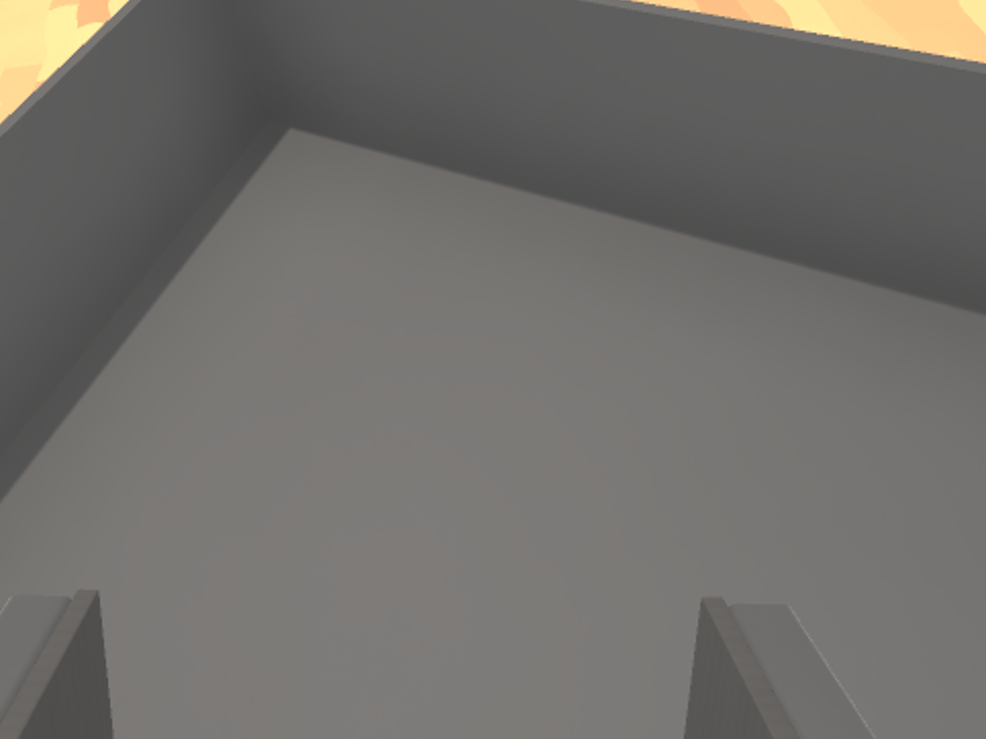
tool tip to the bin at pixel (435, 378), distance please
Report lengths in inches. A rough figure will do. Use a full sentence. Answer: The bin is located 4 inches from the end effector's fingertips.
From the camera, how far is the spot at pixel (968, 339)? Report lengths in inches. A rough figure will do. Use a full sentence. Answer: From where the picture was taken, the spot at pixel (968, 339) is about 8 inches away.
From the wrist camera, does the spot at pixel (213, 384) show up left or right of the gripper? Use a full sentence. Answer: To grasp the spot at pixel (213, 384), the jaws have to slide left.
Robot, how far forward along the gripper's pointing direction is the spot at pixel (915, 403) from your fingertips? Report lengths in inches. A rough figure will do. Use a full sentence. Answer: Only counting the approach direction, the spot at pixel (915, 403) is forward of the fingertip plane by 3 inches.
